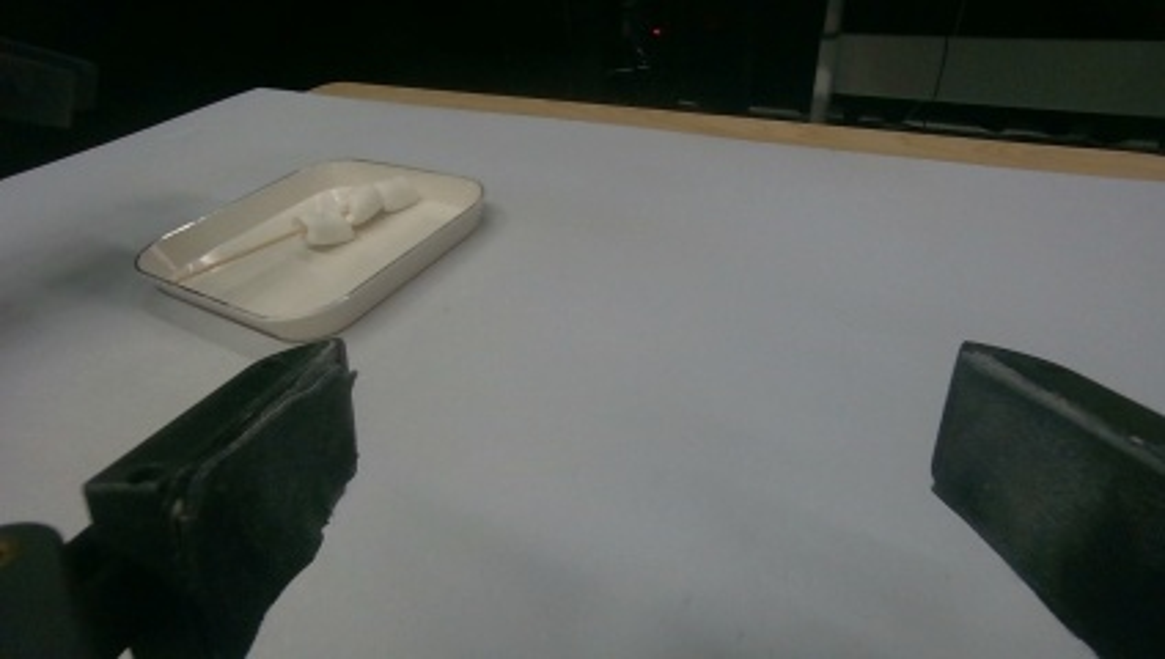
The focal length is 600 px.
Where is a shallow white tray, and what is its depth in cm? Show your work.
Location: (298, 292)
Edges: (202, 307), (466, 178)
Apparent span = sqrt((466 - 202)**2 + (307 - 178)**2) = 294 px
Actual span ~ 15.7 cm
Depth = focal length * actual span / apparent span = 600 * 15.7 / 294 = 32.0 cm
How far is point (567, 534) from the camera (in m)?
0.184
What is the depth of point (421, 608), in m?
0.170
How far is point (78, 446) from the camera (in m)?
0.234
